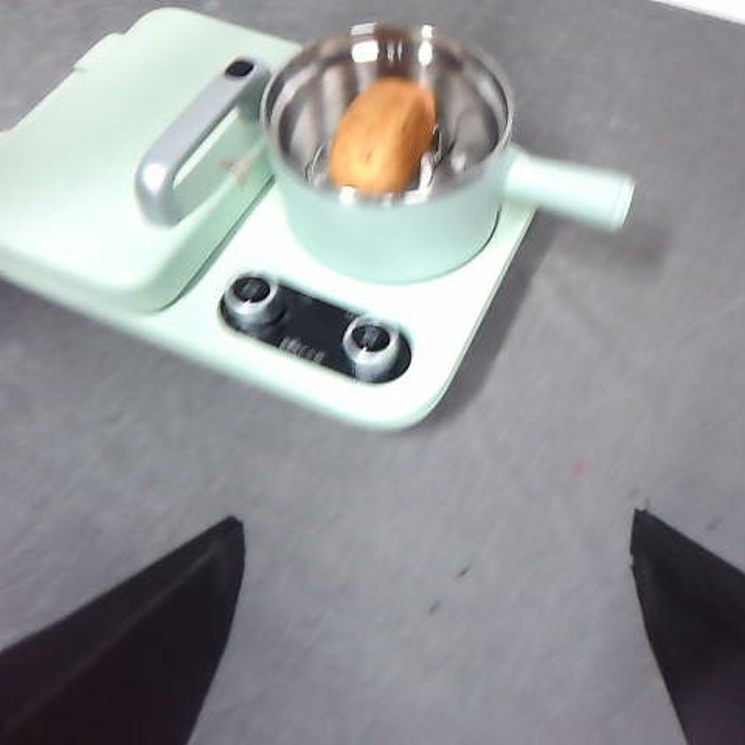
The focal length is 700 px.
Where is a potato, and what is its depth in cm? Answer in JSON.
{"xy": [384, 132], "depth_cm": 43.7}
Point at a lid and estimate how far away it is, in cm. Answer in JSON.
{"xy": [104, 200], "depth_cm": 46.0}
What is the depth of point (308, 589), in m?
0.426
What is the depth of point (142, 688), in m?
0.089
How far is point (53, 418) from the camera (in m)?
0.480
